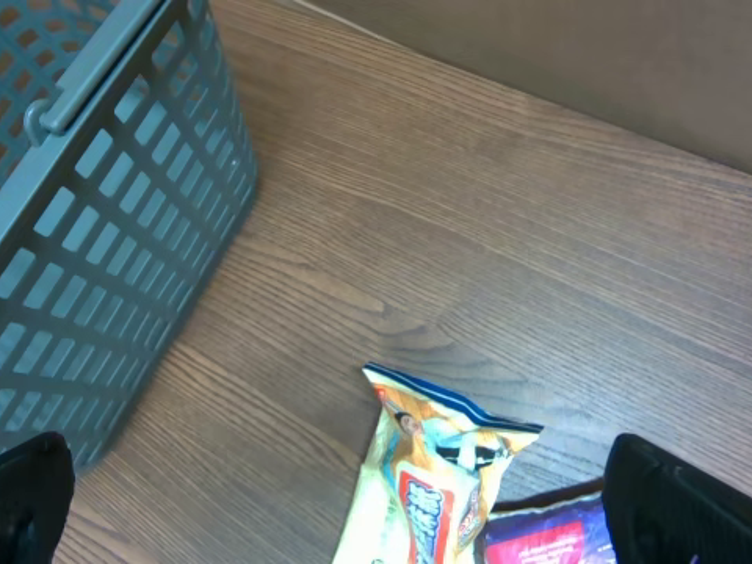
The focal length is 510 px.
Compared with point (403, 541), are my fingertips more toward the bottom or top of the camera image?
Top
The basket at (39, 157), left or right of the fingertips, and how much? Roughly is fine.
Left: 12 centimeters
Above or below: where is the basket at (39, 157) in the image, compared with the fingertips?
Above
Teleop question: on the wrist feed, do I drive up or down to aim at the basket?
Up
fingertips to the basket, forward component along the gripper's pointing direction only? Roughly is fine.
15 centimeters
